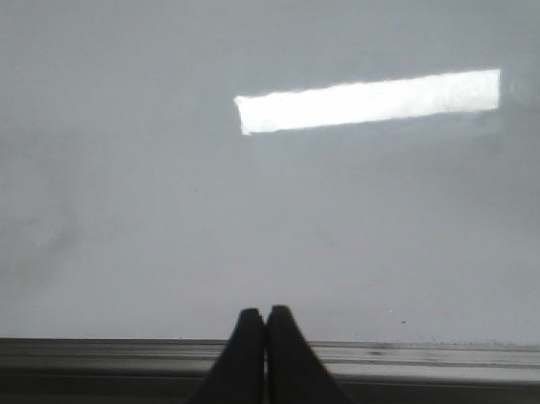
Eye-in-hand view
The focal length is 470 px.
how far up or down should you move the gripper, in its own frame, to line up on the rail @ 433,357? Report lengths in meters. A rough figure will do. 0.09 meters down
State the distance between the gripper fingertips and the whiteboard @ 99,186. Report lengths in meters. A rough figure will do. about 0.23 meters
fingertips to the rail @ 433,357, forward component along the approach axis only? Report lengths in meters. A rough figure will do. about 0.11 meters
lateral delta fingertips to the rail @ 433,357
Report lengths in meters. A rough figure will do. 0.09 meters right
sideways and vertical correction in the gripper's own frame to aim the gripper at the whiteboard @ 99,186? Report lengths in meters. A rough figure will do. 0.11 meters left, 0.02 meters down
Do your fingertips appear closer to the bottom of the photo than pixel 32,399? no
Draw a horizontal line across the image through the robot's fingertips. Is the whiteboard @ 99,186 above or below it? above
